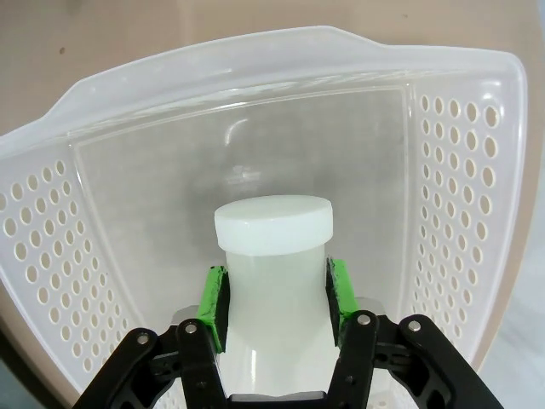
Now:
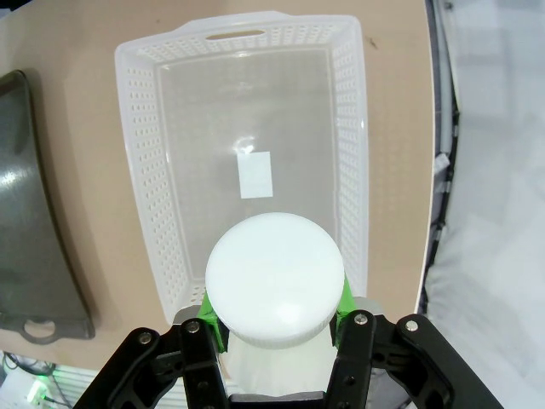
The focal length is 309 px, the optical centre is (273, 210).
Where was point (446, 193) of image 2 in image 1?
hidden
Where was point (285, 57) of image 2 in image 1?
[324, 108]
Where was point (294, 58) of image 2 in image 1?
[341, 109]
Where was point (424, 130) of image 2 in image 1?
[524, 213]
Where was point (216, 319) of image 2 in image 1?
on the gripper
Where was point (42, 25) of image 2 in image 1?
out of view
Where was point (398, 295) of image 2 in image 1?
hidden
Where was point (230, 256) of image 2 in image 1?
moved
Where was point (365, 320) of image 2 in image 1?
on the gripper
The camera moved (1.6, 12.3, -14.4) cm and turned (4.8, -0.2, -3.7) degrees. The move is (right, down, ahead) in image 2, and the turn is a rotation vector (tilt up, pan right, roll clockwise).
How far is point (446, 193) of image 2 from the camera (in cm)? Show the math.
In image 1: hidden, so can't triangulate
Estimated depth ≈ 118.7 cm
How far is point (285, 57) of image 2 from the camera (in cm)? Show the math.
In image 1: (324, 108)
Lens distortion: too large to triangulate
Estimated depth ≈ 29.4 cm
